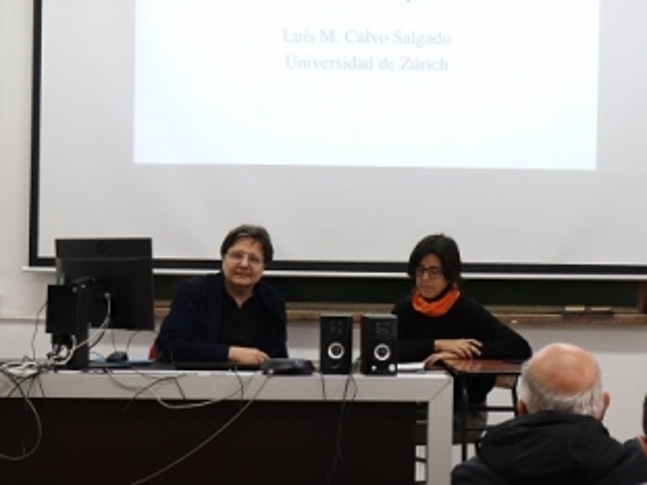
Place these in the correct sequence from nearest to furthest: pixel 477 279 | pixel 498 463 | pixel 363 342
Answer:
1. pixel 498 463
2. pixel 363 342
3. pixel 477 279

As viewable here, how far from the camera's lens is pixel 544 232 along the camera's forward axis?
20.3 ft

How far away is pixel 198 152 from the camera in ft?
20.9

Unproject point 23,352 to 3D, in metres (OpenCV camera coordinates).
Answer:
(-1.54, 0.57, 6.51)

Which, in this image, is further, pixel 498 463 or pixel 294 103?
pixel 294 103

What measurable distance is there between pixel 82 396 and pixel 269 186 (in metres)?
2.12

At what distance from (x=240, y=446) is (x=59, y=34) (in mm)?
2912

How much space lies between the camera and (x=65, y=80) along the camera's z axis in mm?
6452

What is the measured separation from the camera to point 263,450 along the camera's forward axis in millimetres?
4432

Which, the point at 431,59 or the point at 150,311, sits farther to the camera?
the point at 431,59

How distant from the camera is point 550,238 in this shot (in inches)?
244

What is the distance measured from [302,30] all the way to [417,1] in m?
0.61

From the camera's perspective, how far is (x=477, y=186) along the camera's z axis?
6.23m

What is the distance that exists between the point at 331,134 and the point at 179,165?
795mm

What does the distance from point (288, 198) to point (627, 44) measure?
1913 millimetres

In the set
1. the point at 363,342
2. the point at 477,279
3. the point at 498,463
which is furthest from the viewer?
the point at 477,279

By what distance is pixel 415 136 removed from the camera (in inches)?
247

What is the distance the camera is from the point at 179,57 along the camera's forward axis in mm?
6415

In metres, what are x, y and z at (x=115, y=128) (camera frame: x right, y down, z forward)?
(-1.06, -0.59, 6.43)

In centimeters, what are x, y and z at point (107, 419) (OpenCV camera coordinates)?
(-77, 63, 448)

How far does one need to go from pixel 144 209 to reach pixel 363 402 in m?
2.36

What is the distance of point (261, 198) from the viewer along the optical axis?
20.8 feet
